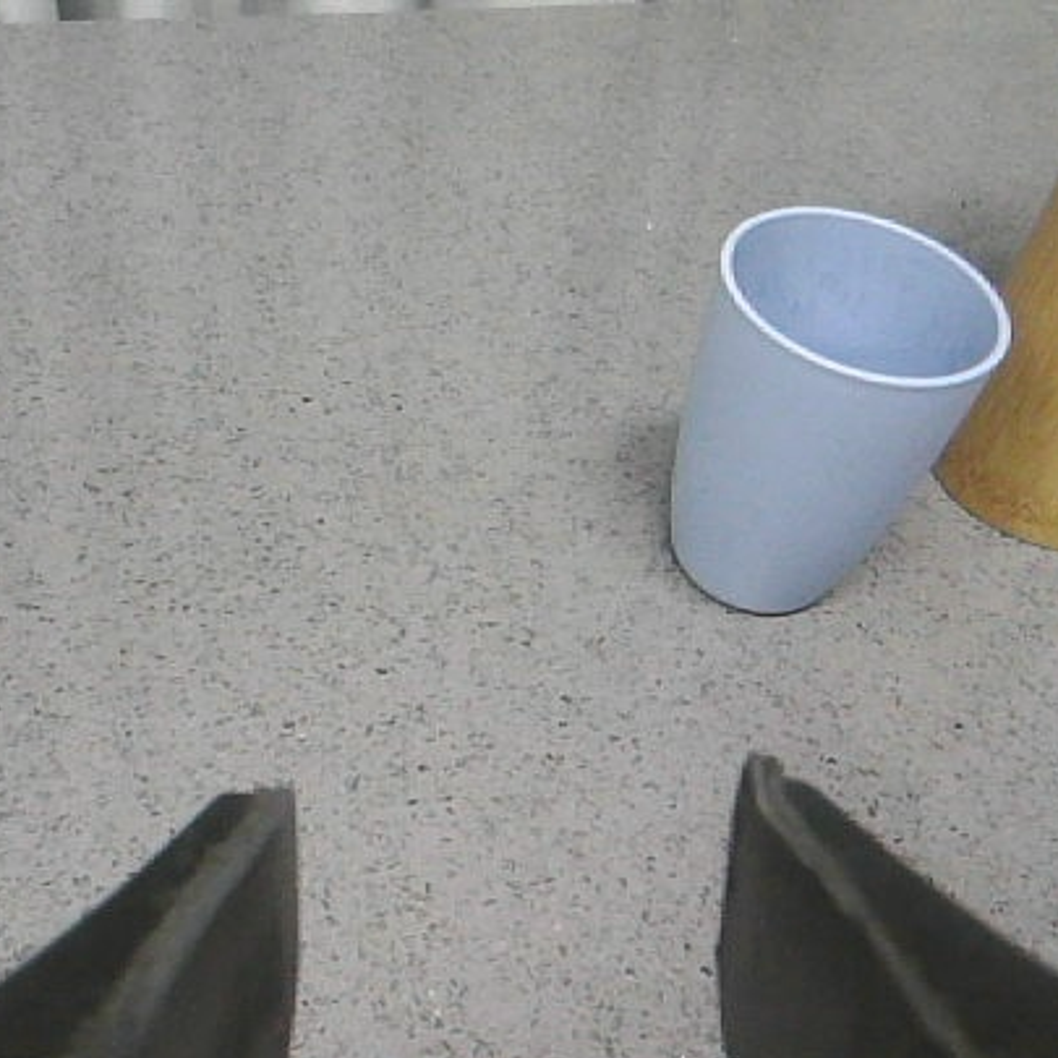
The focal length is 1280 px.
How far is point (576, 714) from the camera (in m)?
0.36
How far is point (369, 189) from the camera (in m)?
0.53
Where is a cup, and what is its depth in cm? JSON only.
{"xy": [855, 338], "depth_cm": 38.9}
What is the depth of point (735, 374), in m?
0.34
